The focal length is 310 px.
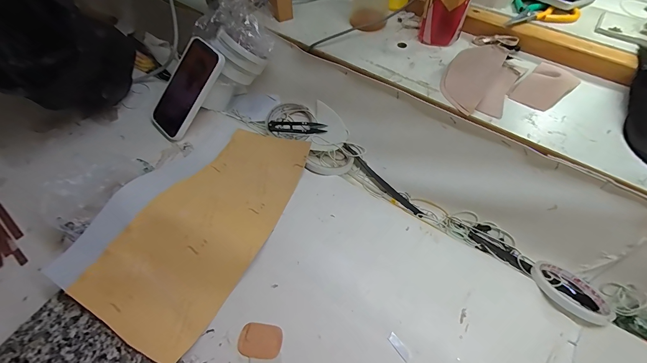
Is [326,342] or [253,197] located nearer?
[326,342]

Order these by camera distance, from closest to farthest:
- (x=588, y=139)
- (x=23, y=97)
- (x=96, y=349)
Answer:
(x=96, y=349) → (x=588, y=139) → (x=23, y=97)

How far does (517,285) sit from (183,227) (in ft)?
1.386

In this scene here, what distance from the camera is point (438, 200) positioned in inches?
19.15

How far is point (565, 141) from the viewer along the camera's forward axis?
40.4cm

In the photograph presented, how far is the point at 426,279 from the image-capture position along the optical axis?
0.402 meters

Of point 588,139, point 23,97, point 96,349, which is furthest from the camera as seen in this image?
point 23,97

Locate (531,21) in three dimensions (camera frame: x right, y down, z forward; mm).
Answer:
(343, -264, 516)

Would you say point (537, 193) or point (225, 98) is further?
point (225, 98)

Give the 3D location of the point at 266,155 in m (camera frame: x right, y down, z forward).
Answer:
(-0.092, -0.041, 0.500)

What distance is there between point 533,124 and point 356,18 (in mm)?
329

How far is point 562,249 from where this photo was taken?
430mm

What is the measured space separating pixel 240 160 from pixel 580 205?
47.4 cm

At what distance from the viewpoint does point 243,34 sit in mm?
496

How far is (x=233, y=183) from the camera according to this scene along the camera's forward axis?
0.463 metres

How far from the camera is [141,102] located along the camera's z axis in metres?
0.599

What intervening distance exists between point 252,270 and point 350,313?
5.31 inches

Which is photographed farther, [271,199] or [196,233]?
[271,199]

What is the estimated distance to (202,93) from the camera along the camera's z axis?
0.508 meters

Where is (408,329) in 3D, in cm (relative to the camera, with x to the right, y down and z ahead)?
(10.1, 17.5, 36.9)

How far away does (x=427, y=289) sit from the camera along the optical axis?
15.55 inches

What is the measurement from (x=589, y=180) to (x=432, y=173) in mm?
187

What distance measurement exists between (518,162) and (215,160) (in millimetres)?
442
